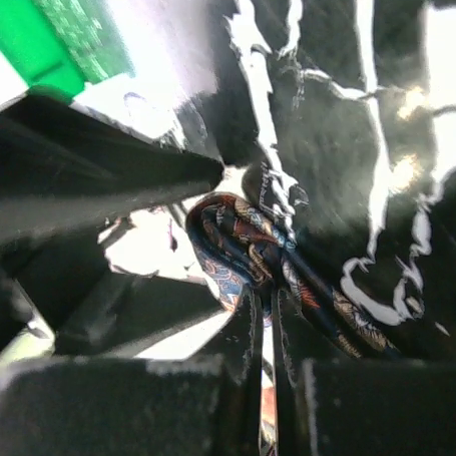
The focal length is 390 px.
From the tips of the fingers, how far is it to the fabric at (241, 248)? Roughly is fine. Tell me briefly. Straight-line range from the fingertips to the fabric at (241, 248): 2 centimetres.
